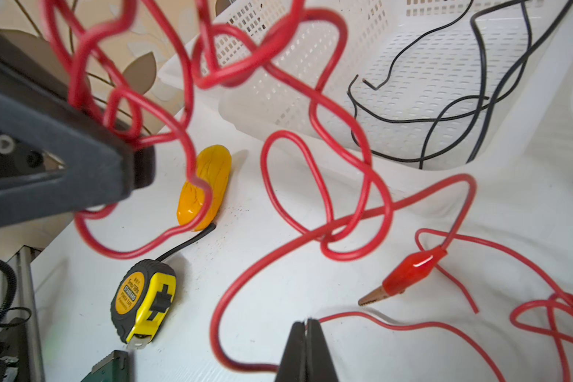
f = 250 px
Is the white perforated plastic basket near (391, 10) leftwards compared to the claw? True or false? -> False.
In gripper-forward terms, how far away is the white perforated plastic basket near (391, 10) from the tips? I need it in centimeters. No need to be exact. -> 39 cm.
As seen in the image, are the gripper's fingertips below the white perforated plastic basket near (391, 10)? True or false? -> True.
